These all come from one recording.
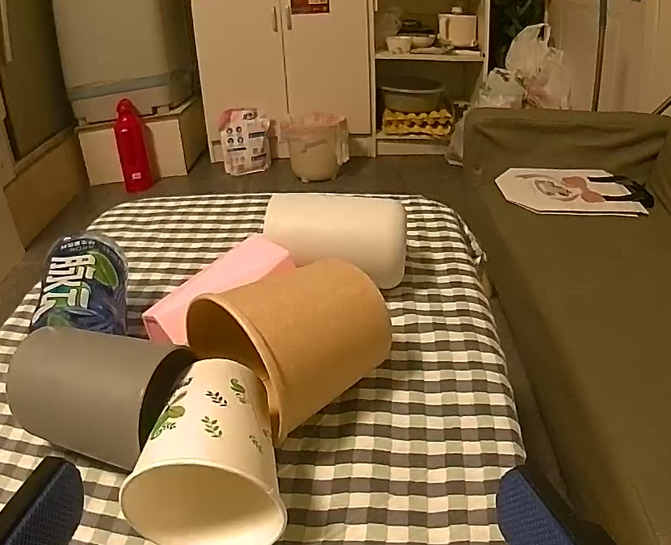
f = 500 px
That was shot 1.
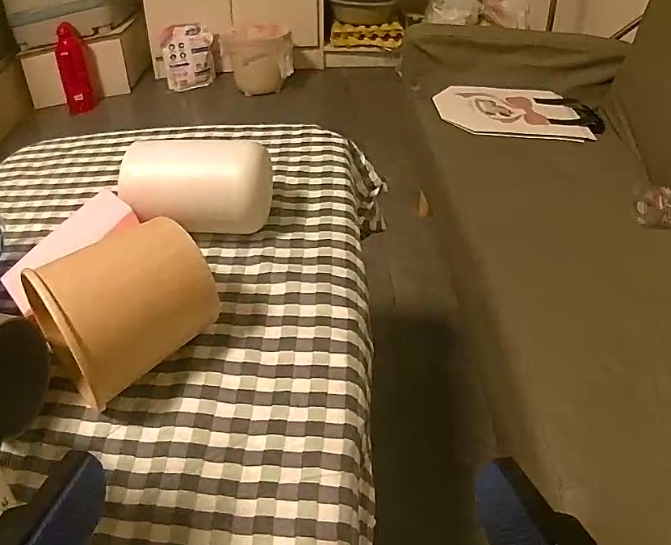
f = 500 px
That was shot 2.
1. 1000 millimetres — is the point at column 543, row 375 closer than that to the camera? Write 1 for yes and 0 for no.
1
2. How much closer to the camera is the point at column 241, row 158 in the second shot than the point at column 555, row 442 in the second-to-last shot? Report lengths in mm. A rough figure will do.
326 millimetres
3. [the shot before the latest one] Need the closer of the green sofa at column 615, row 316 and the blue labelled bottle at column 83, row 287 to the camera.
the blue labelled bottle
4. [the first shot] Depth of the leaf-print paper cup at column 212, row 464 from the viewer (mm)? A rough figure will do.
approximately 177 millimetres
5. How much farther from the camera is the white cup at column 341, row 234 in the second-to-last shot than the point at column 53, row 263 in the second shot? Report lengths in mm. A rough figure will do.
129 millimetres
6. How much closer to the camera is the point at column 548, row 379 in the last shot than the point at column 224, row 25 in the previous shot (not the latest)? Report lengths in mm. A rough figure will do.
1254 millimetres
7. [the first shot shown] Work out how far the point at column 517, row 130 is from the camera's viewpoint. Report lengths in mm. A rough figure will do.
approximately 1099 millimetres
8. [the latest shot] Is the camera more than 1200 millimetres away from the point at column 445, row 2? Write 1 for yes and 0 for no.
1
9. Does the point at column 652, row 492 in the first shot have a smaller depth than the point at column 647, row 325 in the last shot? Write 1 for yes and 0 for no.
1
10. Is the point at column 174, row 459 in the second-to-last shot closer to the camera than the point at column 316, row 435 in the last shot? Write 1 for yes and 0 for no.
1
